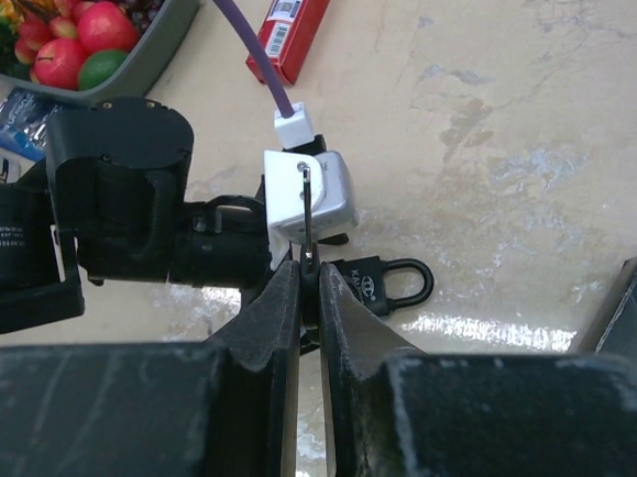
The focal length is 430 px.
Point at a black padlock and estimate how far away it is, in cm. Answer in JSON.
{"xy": [363, 274], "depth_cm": 36.9}
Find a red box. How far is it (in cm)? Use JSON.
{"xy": [292, 21], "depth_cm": 48.5}
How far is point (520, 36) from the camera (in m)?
0.436
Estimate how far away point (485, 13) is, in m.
0.460
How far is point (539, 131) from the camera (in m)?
0.393
